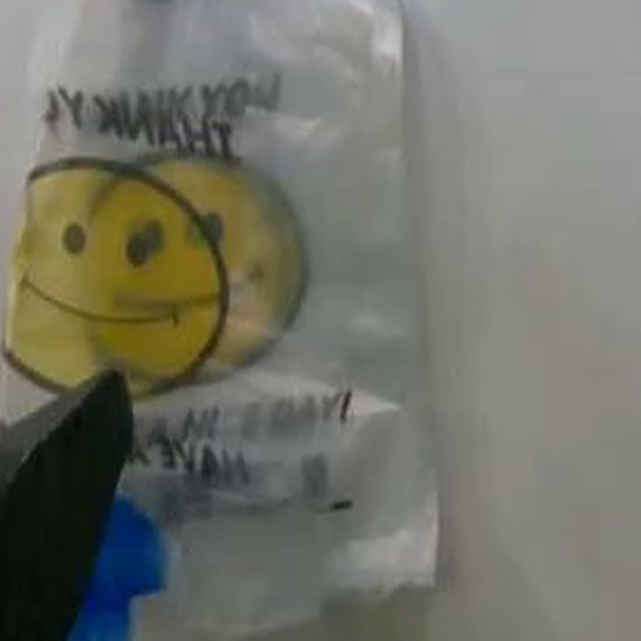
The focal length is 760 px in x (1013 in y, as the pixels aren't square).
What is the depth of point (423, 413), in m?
0.508
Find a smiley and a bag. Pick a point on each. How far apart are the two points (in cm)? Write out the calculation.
Smiley: at (120, 269), depth ≈ 48.7 cm
Bag: at (217, 252), depth ≈ 49.9 cm
Gap across the image ≈ 6.2 cm
Depth gap = 49.9 − 48.7 = 1.2 cm
Straight-line distance = √(gap across the image² + depth gap²) = √(6.2² + 1.2²) = 6.3 cm
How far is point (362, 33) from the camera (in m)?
0.461
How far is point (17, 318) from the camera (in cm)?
45.4
